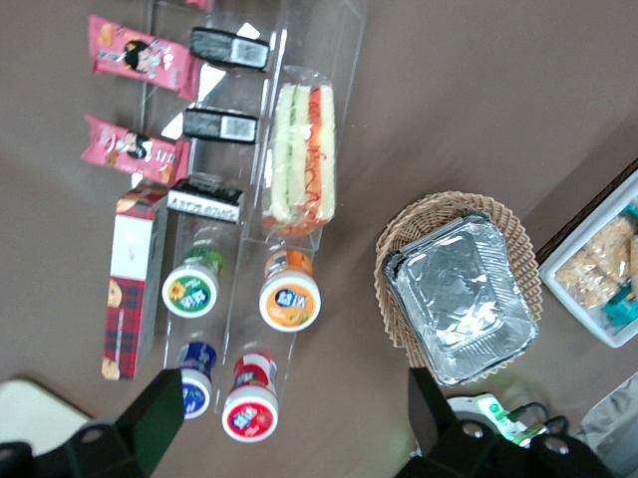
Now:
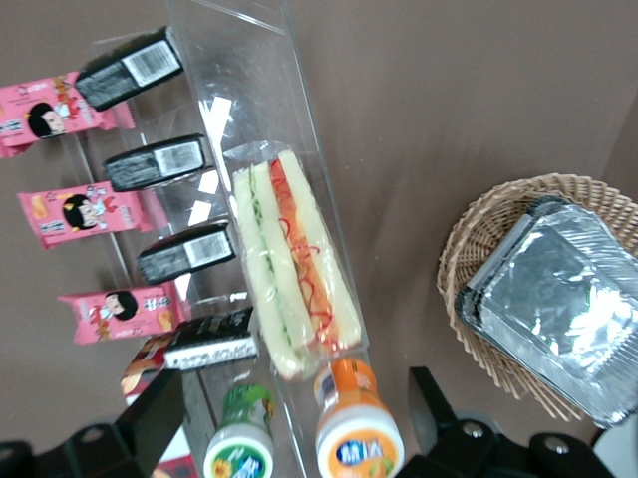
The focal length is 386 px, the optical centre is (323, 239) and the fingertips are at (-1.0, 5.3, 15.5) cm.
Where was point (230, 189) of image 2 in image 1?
[275, 93]
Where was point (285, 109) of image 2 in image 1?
[340, 57]
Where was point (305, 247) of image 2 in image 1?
[317, 151]
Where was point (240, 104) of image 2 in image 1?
[311, 37]
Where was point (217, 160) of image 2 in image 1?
[275, 68]
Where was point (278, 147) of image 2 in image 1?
[323, 81]
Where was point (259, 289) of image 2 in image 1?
[278, 163]
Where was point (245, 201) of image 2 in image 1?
[286, 105]
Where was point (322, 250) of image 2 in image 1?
[328, 158]
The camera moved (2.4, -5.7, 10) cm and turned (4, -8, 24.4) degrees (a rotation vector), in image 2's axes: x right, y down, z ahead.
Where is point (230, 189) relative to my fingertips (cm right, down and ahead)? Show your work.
Same point in image 1: (275, 93)
Lens distortion: small
With the camera's turn undone = (275, 93) rotated by (-4, 8, -24.4) degrees = (280, 145)
Shift in x = 280 - 230 = 50 px
Pixels from centre = 280 - 323 = -43 px
Depth = (focal length · move right - pixels from centre · move ahead) / shift = (386 · 2.4 - (-43) · 10) / 50 = (926.4 - (-430)) / 50 = 1356.4 / 50 = 27.1 cm
Right of the camera = (x - centre x) · depth / focal length = (230 - 323) · 27.1 / 386 = -6.5 cm
Down from the camera = (y - centre y) · depth / focal length = (189 - 239) · 27.1 / 386 = -3.5 cm
Offset = (right, down, depth) - fingertips = (-6.5, -3.5, 27.1) - (-1.0, 5.3, 15.5) = (-5.5, -8.8, 11.6) cm
Would closing now pinch that exact spot? no
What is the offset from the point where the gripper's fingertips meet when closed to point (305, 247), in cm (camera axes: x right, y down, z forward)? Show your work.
Same point in image 1: (317, 151)
Lens distortion: small
With the camera's turn undone = (317, 151) rotated by (-4, 8, -24.4) degrees = (339, 177)
Shift in y = 177 - 247 = -70 px
Pixels from centre = 177 - 239 = -62 px
Depth = (focal length · move down - pixels from centre · move ahead) / shift = (386 · (-5.7) - (-62) · 10) / (-70) = (-2200.2 - (-620)) / (-70) = -1580.2 / (-70) = 22.6 cm
Right of the camera = (x - centre x) · depth / focal length = (305 - 323) · 22.6 / 386 = -1.1 cm
Down from the camera = (y - centre y) · depth / focal length = (247 - 239) · 22.6 / 386 = 0.5 cm
Offset = (right, down, depth) - fingertips = (-1.1, 0.5, 22.6) - (-1.0, 5.3, 15.5) = (-0.1, -4.8, 7.1) cm
Would closing now pinch that exact spot? no
